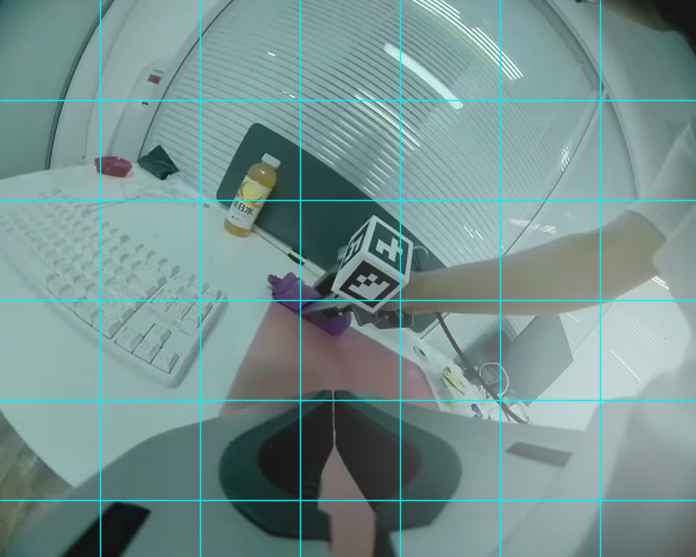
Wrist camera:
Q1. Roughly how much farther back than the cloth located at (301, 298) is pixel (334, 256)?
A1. ~23.5 cm

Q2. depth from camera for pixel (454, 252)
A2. ~60.6 cm

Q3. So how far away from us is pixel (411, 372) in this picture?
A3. ~44.8 cm

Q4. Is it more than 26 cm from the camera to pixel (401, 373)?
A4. yes

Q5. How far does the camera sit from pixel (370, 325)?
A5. ~51.7 cm

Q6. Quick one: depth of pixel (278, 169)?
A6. ~45.2 cm

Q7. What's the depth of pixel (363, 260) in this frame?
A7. ~20.1 cm

